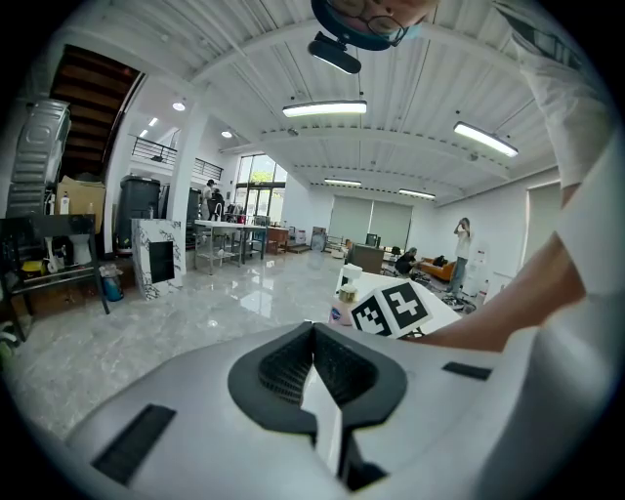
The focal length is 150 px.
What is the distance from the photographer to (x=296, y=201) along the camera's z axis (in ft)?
17.764

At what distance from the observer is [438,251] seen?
4.473 m

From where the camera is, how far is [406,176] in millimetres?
3785

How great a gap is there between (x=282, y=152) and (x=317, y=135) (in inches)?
64.77

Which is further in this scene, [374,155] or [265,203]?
[265,203]

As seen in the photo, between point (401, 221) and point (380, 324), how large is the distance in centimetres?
568.7

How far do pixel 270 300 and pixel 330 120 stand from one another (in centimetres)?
317.5

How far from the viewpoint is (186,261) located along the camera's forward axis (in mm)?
2027

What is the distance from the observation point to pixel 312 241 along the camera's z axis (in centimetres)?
555.8

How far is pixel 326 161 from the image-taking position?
13.233 feet

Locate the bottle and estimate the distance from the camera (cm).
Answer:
[343,301], 28.7 cm

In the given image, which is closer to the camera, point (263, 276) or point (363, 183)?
point (263, 276)

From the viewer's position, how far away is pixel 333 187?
506.6 centimetres

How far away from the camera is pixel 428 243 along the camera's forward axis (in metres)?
4.656

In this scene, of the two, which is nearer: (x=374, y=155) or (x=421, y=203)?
(x=374, y=155)

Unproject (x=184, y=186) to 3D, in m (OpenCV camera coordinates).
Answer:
(-1.787, -0.908, 1.585)

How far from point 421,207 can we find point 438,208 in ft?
2.340

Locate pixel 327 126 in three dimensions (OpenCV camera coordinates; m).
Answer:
(0.312, -2.438, 2.376)
